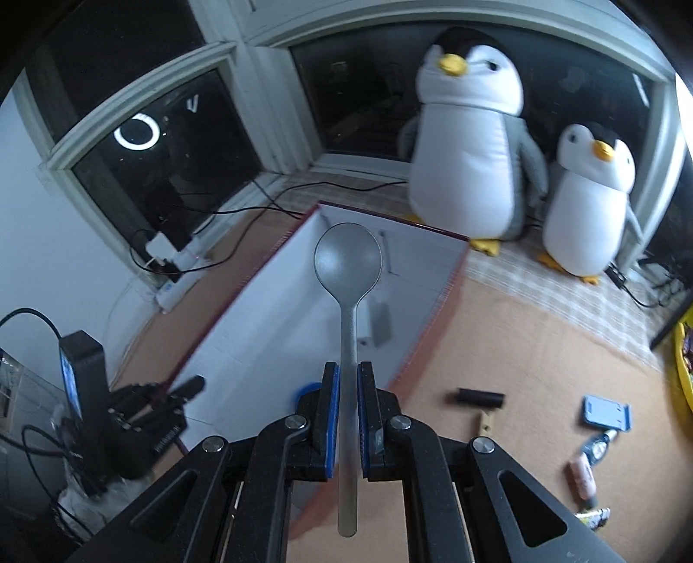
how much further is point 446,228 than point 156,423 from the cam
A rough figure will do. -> Approximately 177 mm
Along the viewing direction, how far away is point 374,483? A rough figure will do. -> Approximately 217 mm
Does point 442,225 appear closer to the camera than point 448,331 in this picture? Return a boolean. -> False
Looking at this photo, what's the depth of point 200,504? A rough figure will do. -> Approximately 41 mm
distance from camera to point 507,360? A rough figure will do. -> Approximately 253 mm
